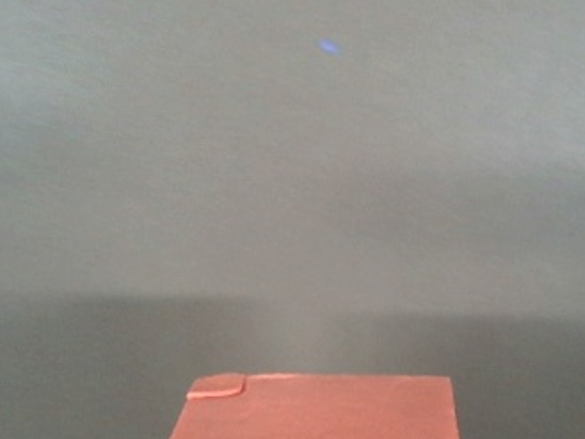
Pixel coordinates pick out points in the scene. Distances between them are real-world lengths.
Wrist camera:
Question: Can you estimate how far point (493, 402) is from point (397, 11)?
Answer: Roughly 16.0 cm in a straight line.

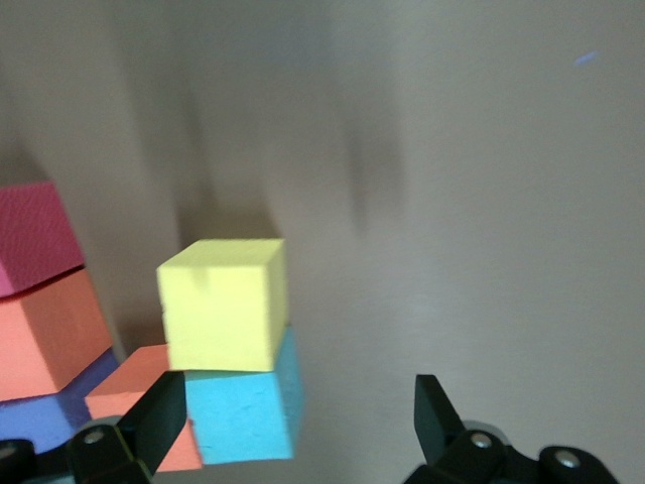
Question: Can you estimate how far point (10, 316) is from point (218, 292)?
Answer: Roughly 12.6 cm in a straight line.

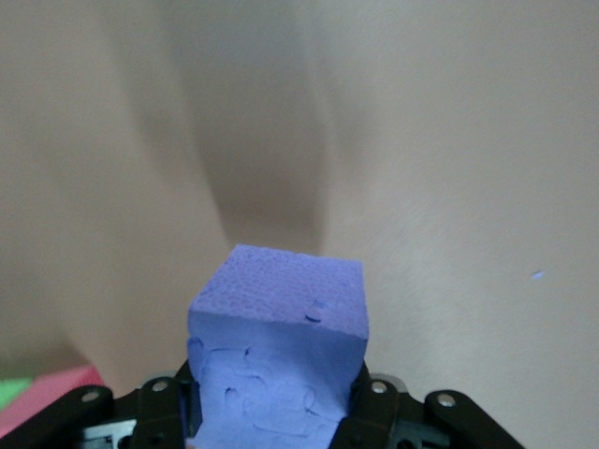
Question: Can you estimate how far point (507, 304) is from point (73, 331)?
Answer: Roughly 32.4 cm in a straight line.

